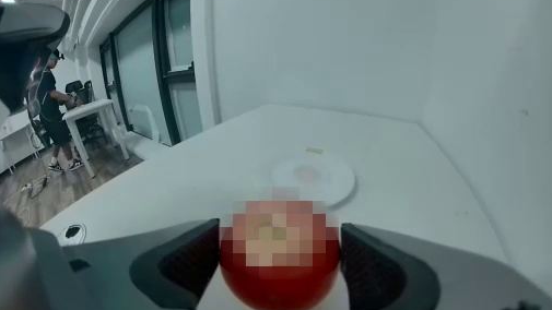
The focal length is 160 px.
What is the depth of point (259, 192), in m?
0.22
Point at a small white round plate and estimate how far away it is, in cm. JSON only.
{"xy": [325, 178], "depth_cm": 23.6}
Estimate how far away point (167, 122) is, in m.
1.51
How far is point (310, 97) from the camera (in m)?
0.62
